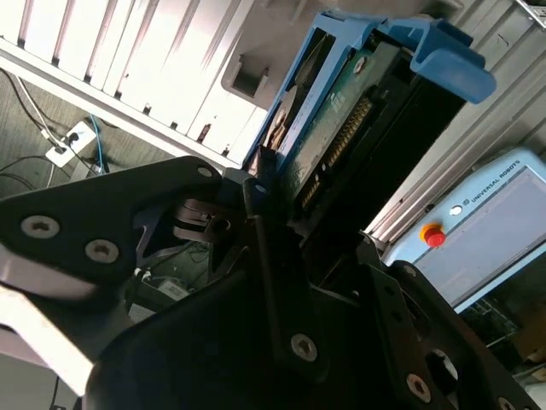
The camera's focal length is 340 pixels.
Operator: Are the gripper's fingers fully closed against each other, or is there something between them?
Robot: They aren't fully closed against each other, as a blue and black device appears to be between them.
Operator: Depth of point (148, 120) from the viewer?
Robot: Approximately 463 mm
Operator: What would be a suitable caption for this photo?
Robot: A wrist-camera view of a black robot gripper at a blue-framed device with an exposed circuit board.
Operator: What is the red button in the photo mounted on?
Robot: The red button is on the light blue Universal Robots control pendant, next to its screen.
